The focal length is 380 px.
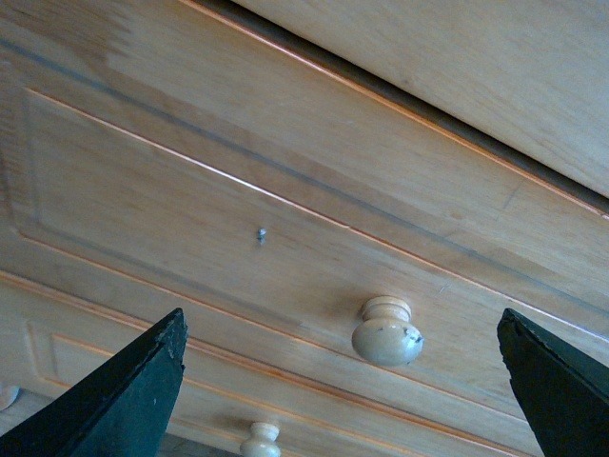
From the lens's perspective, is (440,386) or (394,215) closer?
(394,215)

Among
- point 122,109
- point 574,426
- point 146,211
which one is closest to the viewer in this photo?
point 574,426

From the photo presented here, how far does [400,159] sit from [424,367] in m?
0.109

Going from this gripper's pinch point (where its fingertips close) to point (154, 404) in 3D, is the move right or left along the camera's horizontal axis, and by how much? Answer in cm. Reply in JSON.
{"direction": "left", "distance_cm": 4.1}

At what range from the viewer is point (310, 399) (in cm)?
21.2

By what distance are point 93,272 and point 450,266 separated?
0.474 feet

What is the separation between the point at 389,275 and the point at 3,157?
0.455 ft

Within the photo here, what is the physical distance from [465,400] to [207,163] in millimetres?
166

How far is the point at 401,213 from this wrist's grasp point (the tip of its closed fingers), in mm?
39

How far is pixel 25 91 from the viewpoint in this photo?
109 millimetres

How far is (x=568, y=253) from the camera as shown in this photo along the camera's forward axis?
0.385 feet

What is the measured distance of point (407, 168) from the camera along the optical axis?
10.6 cm

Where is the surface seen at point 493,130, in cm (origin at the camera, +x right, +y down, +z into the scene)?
(4.7, -2.6, 9.5)

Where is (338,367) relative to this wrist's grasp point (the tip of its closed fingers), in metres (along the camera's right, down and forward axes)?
(0.008, 0.042, 0.083)

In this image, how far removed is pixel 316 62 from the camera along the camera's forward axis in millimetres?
92

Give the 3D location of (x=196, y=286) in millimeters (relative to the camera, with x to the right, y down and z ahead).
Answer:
(-45, 22, 156)

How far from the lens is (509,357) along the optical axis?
0.311ft

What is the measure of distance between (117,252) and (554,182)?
0.152m

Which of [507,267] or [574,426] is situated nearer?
[574,426]

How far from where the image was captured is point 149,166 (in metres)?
0.119

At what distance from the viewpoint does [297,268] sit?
140 mm

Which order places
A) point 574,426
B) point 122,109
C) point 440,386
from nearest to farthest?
point 574,426 → point 122,109 → point 440,386

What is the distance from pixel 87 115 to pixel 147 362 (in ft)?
0.252

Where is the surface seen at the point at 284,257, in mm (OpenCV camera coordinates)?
(-8, 9, 137)

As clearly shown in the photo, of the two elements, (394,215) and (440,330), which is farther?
(440,330)

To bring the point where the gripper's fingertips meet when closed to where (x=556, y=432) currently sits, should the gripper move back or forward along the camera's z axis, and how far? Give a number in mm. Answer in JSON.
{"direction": "back", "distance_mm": 21}

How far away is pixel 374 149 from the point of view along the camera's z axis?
104mm
